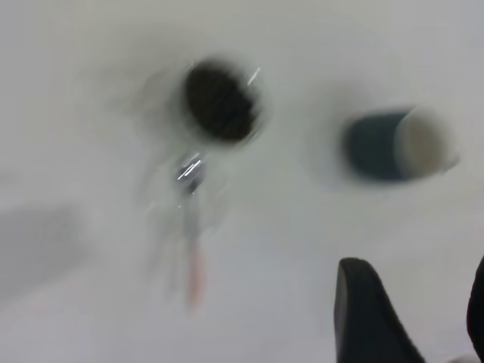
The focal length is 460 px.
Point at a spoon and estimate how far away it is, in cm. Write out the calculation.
Position in the image: (190, 173)
Opposite edges: (189, 305), (190, 156)
Size in the image = √((190 − 189)² + (305 − 156)²) = 149 px
Actual size ≈ 14.9 cm
Distance from the camera = focal length × actual size ÷ size in the image = 460 × 14.9 ÷ 149 = 46.0 cm
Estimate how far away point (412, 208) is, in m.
0.607
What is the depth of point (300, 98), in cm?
54.4
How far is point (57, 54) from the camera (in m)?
0.423
